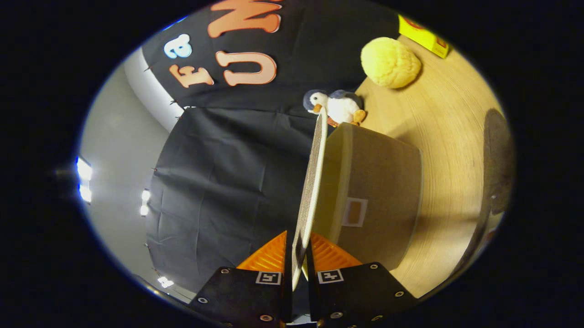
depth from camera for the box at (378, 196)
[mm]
About 163 mm

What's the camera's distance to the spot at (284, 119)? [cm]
About 100.3 cm

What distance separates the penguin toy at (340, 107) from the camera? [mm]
About 452 mm

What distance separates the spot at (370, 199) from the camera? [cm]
About 16.1 cm

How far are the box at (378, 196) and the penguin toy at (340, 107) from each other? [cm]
About 40.6 cm

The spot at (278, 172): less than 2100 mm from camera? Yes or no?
Yes

